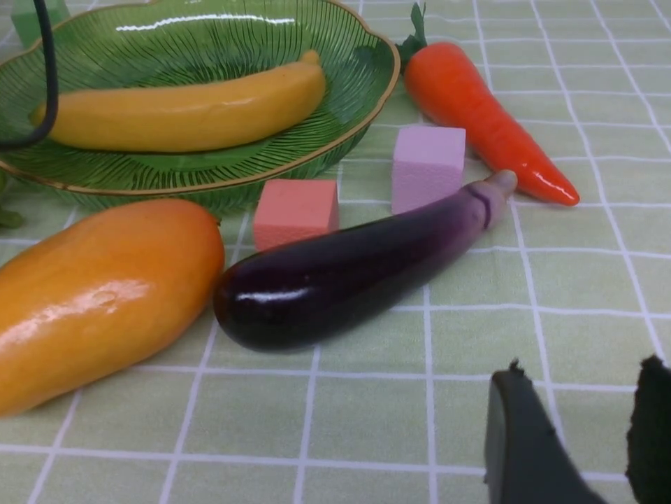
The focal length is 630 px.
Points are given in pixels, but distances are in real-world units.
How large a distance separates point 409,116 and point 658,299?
189 mm

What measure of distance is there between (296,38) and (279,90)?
8.7cm

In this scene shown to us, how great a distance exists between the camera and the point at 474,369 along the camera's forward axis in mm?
258

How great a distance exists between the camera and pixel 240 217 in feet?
1.118

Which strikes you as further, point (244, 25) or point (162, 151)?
point (244, 25)

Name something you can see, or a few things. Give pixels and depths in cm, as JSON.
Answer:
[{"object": "green cube", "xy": [26, 25], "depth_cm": 46.9}]

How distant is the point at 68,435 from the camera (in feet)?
0.809

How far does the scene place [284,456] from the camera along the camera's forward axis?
0.768ft

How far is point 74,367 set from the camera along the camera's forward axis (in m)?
0.233

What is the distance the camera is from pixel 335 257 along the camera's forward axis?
0.836 ft

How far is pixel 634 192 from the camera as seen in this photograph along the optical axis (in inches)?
13.17

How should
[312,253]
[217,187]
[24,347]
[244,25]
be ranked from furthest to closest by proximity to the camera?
[244,25] > [217,187] > [312,253] > [24,347]

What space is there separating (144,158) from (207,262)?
0.501ft

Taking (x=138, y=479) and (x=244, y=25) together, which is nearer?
(x=138, y=479)

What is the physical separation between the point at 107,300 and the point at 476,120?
0.721ft

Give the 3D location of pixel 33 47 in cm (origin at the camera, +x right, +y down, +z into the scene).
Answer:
(-18.8, -12.7, 40.0)

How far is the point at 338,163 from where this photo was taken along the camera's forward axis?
0.372 m

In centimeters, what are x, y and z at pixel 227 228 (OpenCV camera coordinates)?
(-5.7, -1.2, 33.5)
